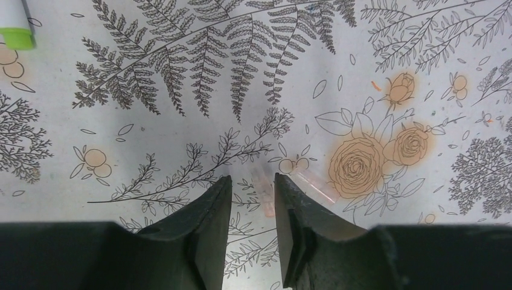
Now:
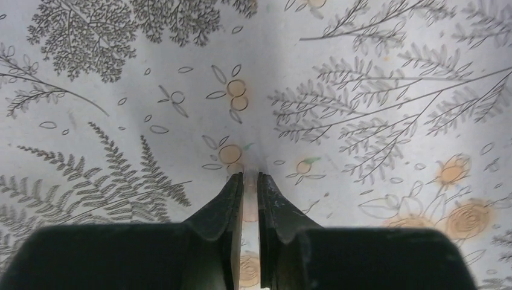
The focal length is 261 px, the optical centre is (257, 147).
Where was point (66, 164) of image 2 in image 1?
out of view
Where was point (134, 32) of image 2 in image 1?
out of view
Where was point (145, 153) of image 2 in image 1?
out of view
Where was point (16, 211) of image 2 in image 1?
out of view
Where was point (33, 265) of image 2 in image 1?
on the gripper
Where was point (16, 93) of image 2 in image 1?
out of view
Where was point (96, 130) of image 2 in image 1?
out of view
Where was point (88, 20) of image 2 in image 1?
out of view
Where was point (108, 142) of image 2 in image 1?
out of view
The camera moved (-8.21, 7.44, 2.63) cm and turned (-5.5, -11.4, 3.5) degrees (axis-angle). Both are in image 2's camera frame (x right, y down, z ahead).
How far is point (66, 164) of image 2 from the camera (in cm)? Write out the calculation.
Same point in image 1: out of view, so can't triangulate
Estimated depth ≈ 14.6 cm
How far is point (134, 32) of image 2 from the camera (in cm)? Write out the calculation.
Same point in image 1: out of view, so can't triangulate
Estimated depth ≈ 12.7 cm
